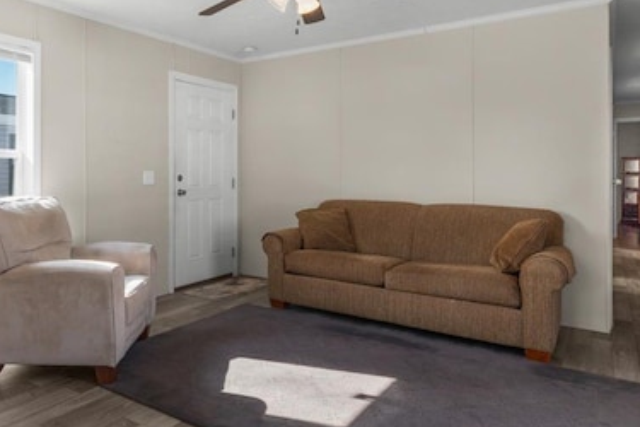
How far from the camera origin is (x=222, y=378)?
2.93 metres

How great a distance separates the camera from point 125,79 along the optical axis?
414 centimetres

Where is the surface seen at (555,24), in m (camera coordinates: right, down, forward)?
(1.76, -1.45, 4.05)

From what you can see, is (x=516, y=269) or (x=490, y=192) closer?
(x=516, y=269)

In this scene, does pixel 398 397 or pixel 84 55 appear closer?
pixel 398 397

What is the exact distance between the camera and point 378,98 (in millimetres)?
4821

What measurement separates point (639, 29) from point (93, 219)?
4.98 m

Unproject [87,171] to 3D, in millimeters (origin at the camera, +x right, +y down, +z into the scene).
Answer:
(-1889, -336, 3859)

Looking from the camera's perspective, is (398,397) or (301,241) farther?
(301,241)

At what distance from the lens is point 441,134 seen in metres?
4.58

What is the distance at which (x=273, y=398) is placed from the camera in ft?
8.91

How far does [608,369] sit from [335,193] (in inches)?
101

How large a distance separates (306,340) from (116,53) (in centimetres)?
280

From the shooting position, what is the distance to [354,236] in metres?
4.68

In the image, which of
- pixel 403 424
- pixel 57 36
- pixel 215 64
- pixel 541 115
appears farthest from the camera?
pixel 215 64

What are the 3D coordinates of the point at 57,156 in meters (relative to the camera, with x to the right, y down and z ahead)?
(-2.01, -0.43, 3.58)

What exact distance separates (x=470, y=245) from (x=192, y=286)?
2.64 m

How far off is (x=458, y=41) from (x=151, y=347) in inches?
137

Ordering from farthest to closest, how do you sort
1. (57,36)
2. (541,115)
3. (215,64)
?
(215,64), (541,115), (57,36)

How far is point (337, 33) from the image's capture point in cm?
460

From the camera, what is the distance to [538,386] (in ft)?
10.1

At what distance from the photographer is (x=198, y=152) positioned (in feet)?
16.6

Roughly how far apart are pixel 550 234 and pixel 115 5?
3.66 meters
